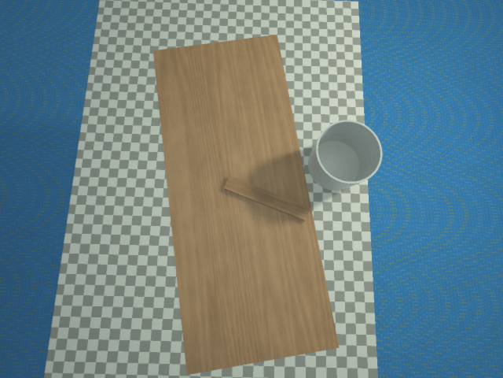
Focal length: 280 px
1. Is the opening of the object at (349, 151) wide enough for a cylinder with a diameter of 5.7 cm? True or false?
True
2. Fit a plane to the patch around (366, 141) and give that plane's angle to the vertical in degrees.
3 deg
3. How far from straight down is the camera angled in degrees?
11 deg
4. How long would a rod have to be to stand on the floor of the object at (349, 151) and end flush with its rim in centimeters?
8.0 cm
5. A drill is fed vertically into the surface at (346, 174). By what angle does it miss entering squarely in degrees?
0 deg
